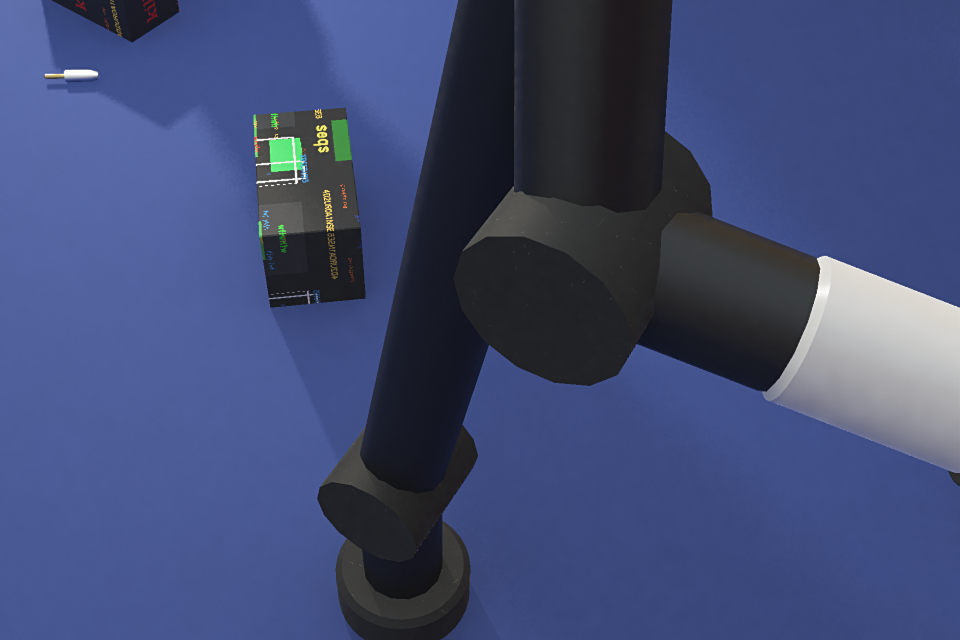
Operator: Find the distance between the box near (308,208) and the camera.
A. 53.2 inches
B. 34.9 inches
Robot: B
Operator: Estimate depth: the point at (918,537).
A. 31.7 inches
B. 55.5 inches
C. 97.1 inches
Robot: A
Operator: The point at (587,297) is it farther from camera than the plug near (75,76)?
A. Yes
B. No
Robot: B
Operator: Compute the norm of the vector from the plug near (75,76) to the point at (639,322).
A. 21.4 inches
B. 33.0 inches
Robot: B
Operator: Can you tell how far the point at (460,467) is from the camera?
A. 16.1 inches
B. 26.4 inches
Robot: B
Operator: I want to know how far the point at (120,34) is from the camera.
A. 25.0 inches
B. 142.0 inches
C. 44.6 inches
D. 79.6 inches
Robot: C
